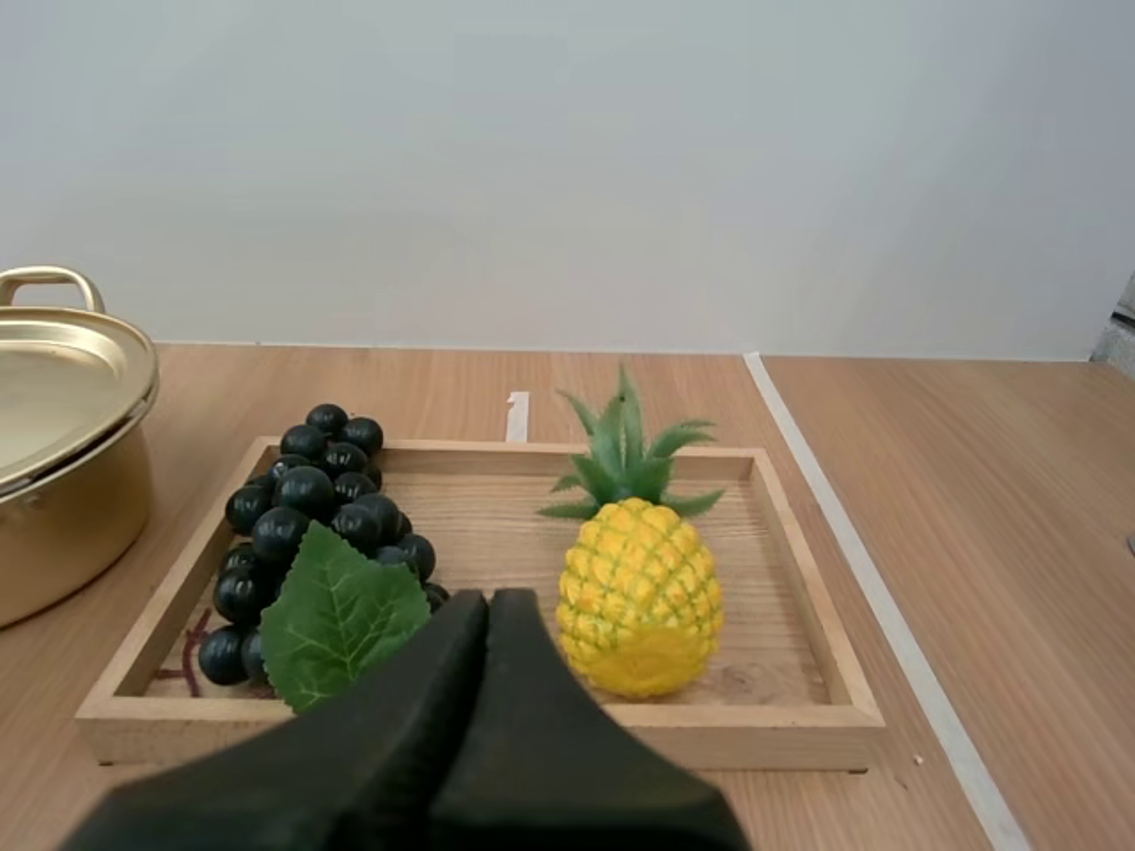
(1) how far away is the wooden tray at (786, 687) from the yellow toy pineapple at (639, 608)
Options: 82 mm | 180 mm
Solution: 82 mm
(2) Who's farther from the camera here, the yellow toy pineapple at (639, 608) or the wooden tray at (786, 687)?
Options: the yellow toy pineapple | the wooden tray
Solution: the wooden tray
